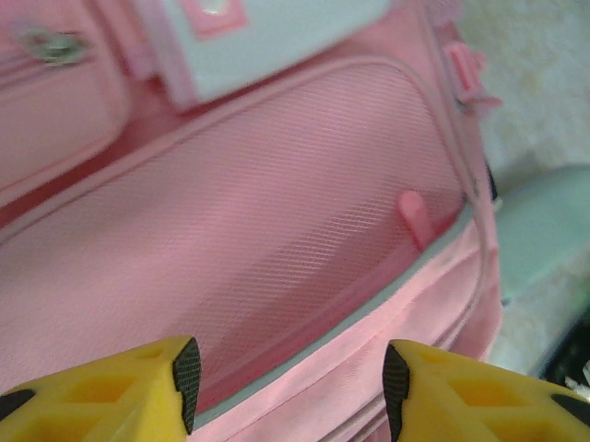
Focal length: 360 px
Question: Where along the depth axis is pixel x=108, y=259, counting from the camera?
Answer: In camera coordinates, pixel x=108, y=259 has a depth of 124 mm.

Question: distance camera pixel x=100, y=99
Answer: The camera is separated from pixel x=100, y=99 by 125 mm.

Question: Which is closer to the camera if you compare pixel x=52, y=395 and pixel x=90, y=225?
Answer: Comparing pixel x=52, y=395 and pixel x=90, y=225, the smaller distance from the camera belongs to pixel x=52, y=395.

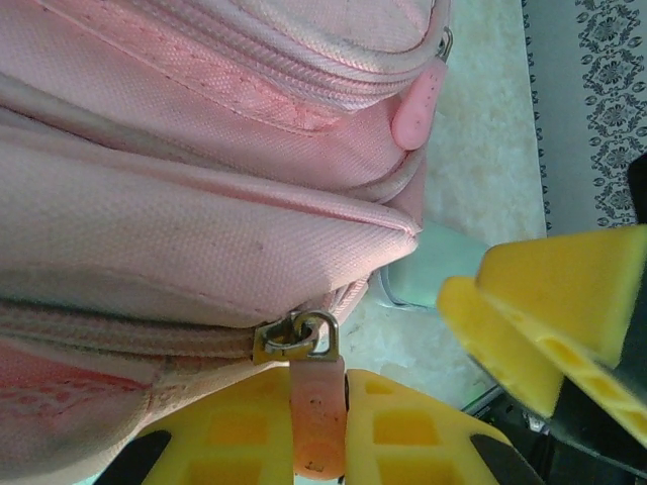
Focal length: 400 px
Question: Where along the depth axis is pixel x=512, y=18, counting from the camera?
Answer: In camera coordinates, pixel x=512, y=18 has a depth of 532 mm.

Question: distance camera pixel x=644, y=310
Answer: The camera is separated from pixel x=644, y=310 by 89 mm.

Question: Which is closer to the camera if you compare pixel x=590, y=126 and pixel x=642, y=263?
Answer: Comparing pixel x=590, y=126 and pixel x=642, y=263, the smaller distance from the camera belongs to pixel x=642, y=263.

